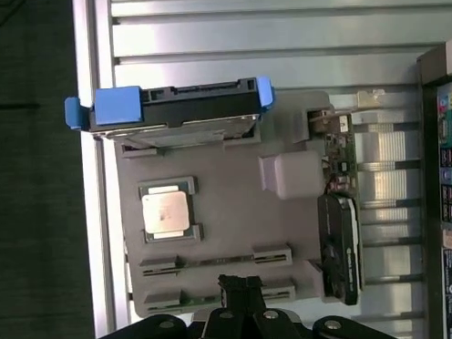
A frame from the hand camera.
**Question:** Looking at this photo, what's the depth of the tray at [227, 211]?
**Answer:** Looks like 35.6 cm.

**Question:** What's the camera depth reading for the ram sticks at [209, 260]?
**Answer:** 35.2 cm or so.

**Question:** Can you tell me which is farther away, the point at [65, 228] or the point at [426, 65]?
**Answer:** It would be the point at [65, 228].

**Question:** what is distance of the point at [301, 310] to the camera
**Answer:** Depth: 36.5 cm.

**Question:** Where along the depth axis is the point at [306, 119], counting from the camera?
**Answer:** Its depth is about 32.2 cm.

**Question:** Estimate the camera's range to the point at [7, 222].
**Answer:** Roughly 119.6 cm from the viewpoint.

